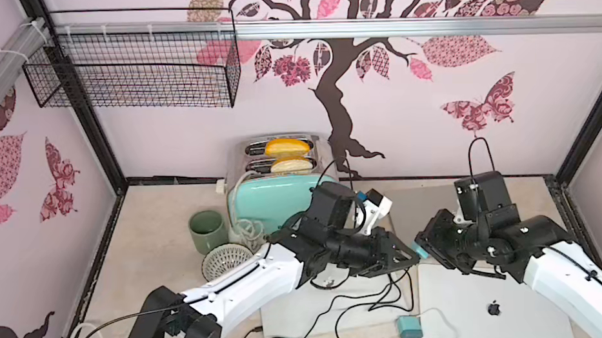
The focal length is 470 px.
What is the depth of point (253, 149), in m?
1.060
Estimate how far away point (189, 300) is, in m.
0.518
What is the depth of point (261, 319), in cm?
96.6
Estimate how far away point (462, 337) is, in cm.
93.3
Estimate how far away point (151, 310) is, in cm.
50.8
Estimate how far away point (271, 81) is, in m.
1.065
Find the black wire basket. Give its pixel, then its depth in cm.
(187, 54), 95.2 cm
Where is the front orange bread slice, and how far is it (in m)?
(284, 165), 1.000 m
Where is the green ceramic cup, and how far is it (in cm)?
(208, 230), 105.6 cm
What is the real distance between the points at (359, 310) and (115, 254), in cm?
57.5
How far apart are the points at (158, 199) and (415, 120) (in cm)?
68.7
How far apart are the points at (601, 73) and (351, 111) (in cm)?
56.8
